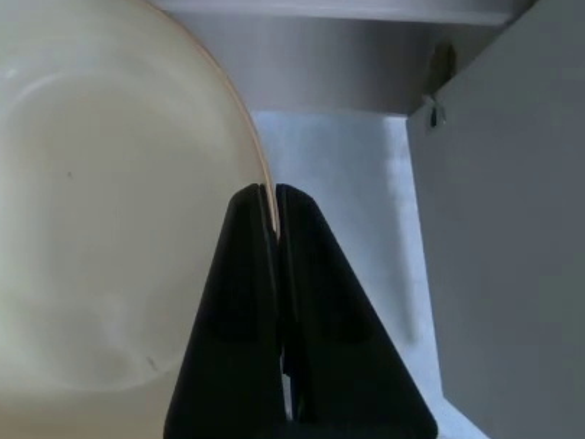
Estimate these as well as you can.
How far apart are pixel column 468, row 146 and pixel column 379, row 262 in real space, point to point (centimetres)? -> Straight line: 33.5 centimetres.
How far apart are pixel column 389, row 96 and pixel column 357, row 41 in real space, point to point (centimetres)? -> Straight line: 9.4 centimetres.
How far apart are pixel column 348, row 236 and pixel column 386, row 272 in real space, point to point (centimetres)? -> Straight line: 8.7 centimetres.
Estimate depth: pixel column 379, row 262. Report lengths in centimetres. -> Depth: 81.5 centimetres.
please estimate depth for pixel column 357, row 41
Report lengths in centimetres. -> It's about 70.6 centimetres away.
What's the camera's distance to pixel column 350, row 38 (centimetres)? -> That's 70.5 centimetres.
